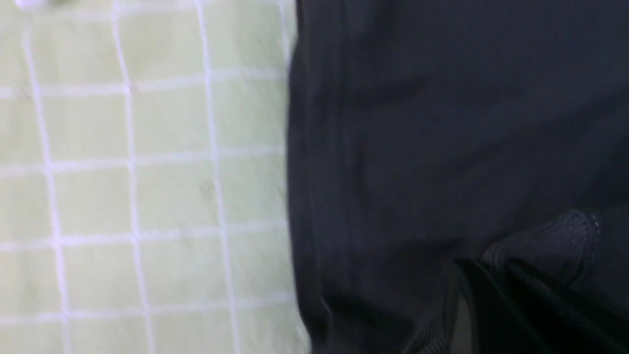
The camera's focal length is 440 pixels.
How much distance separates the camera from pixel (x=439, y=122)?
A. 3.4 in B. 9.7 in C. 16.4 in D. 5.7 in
B. 9.7 in
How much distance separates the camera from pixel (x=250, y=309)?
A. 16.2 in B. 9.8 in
B. 9.8 in
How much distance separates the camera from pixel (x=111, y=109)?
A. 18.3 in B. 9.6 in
B. 9.6 in
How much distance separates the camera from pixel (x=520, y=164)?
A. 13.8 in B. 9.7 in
B. 9.7 in
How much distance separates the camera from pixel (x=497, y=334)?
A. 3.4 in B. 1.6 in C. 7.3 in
A. 3.4 in
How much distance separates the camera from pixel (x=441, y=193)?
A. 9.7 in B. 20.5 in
A. 9.7 in
